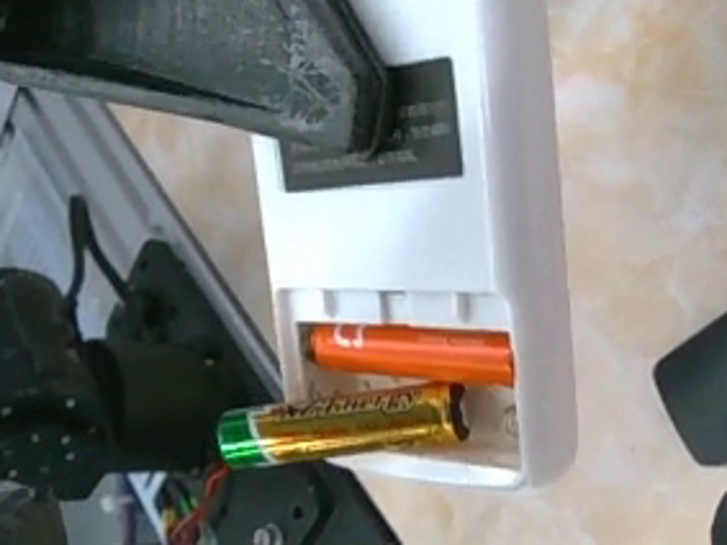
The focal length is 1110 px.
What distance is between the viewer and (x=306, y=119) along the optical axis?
0.550ft

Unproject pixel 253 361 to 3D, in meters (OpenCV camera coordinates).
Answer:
(-0.052, 0.043, 0.530)

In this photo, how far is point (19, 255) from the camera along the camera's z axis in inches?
28.75

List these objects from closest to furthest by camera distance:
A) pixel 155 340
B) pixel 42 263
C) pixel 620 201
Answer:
pixel 620 201 < pixel 155 340 < pixel 42 263

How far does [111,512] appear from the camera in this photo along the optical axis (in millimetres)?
607

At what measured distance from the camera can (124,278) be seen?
0.62 meters

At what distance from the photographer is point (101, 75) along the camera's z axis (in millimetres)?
186

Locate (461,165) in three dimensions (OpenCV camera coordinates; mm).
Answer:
(14, -15, 162)

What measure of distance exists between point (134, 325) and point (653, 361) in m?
0.31

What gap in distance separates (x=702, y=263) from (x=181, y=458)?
10.48 inches

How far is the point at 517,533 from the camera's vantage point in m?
0.40

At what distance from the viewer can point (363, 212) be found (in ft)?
0.58

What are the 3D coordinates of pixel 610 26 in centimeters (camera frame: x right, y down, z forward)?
(8.6, -8.4, 38.9)

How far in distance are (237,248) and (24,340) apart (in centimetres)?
13.0

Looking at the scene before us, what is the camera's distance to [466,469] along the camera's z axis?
0.17 m

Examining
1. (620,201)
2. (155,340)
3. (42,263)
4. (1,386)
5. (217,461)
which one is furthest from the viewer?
(42,263)

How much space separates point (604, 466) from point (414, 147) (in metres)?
0.23

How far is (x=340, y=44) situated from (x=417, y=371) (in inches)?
2.09

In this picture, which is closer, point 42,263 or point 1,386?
point 1,386

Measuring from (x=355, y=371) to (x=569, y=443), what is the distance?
41mm

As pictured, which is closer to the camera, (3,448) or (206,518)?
(3,448)

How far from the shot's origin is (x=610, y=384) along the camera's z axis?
0.38 meters

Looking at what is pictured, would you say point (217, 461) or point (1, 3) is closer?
point (1, 3)
